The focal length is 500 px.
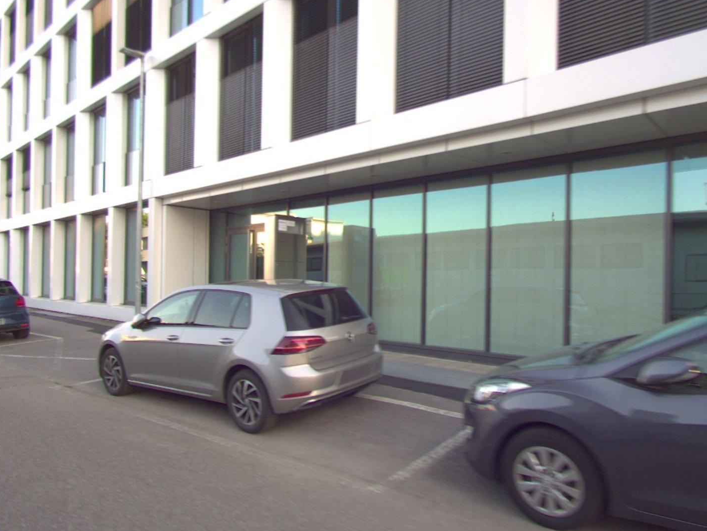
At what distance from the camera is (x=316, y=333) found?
482 centimetres

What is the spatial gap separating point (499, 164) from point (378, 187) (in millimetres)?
2616

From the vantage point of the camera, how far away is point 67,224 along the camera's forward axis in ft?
63.0

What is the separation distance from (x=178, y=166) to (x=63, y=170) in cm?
886

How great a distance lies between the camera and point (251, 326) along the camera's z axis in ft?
16.3

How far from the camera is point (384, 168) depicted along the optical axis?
8648 millimetres

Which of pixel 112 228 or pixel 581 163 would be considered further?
pixel 112 228

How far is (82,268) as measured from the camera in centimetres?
1709

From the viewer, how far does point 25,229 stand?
899 inches

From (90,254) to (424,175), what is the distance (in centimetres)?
1316

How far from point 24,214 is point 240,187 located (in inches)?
616

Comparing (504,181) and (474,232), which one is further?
(474,232)

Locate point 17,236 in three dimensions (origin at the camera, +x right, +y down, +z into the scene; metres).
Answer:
(-14.94, -1.24, 22.80)

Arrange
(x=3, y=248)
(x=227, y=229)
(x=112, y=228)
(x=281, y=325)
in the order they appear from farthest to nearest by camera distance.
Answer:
(x=3, y=248), (x=112, y=228), (x=227, y=229), (x=281, y=325)

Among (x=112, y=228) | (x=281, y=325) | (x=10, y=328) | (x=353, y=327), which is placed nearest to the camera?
(x=281, y=325)

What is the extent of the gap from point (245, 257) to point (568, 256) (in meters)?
10.1

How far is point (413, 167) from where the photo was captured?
8581 millimetres

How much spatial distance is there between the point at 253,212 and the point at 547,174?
850 cm

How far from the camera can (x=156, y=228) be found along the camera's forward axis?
13.4m

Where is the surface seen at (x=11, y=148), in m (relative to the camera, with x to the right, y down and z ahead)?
(-15.54, -5.15, 23.45)

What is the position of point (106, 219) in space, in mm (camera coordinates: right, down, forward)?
(-8045, -1458, 16590)

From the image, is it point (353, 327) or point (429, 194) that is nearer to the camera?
point (353, 327)

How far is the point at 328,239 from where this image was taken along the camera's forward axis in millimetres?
10900
